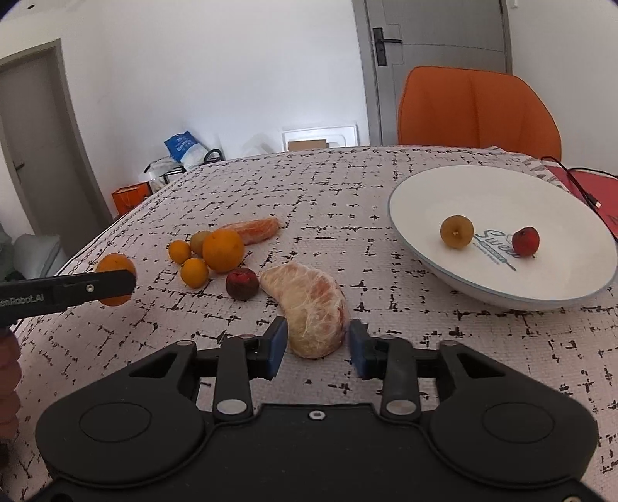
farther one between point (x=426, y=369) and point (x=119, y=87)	point (x=119, y=87)
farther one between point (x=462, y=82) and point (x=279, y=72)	point (x=279, y=72)
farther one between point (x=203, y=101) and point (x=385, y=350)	point (x=203, y=101)
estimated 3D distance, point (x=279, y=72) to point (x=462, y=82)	1.232m
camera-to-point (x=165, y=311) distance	0.212m
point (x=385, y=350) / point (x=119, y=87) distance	2.587m
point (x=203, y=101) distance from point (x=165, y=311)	1.906m
